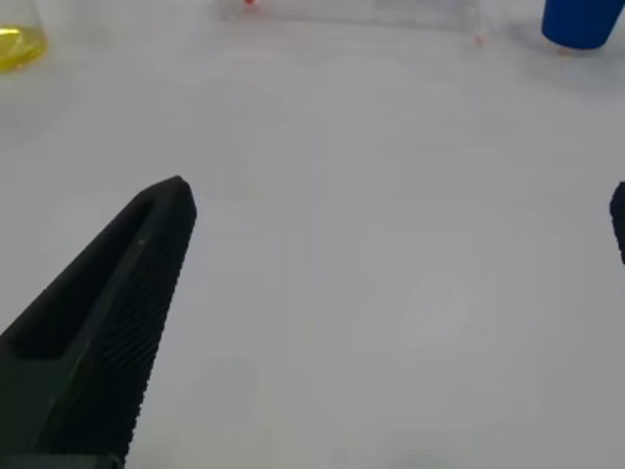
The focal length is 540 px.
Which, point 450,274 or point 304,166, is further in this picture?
point 304,166

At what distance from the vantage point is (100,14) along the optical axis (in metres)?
0.512

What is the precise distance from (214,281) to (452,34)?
34.1 cm

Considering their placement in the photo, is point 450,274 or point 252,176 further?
point 252,176

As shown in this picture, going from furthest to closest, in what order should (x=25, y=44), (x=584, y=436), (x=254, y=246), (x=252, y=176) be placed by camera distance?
(x=25, y=44), (x=252, y=176), (x=254, y=246), (x=584, y=436)

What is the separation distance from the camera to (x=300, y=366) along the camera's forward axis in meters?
0.254

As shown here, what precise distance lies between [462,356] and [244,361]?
10.3 cm

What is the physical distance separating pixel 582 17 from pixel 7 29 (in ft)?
1.496

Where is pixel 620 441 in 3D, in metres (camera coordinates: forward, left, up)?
(0.224, -0.134, -0.090)

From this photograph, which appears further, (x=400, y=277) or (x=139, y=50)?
(x=139, y=50)

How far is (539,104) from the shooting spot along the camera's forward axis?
0.406m

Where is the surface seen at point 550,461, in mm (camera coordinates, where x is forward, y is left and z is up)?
(220, -100, -95)

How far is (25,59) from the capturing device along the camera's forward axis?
0.444 metres

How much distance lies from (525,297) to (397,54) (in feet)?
0.879

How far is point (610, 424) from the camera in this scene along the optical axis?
9.03 inches

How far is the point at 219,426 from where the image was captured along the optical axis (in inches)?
9.27

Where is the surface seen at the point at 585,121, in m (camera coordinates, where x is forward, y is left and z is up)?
(0.390, -0.207, 0.086)

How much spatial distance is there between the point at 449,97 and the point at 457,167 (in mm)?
87

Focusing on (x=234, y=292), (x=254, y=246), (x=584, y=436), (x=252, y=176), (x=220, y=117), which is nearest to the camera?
(x=584, y=436)

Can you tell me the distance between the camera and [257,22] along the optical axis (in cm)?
50.2

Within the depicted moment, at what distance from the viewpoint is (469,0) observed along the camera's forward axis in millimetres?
475

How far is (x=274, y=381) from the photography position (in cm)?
24.9

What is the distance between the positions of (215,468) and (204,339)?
62 mm
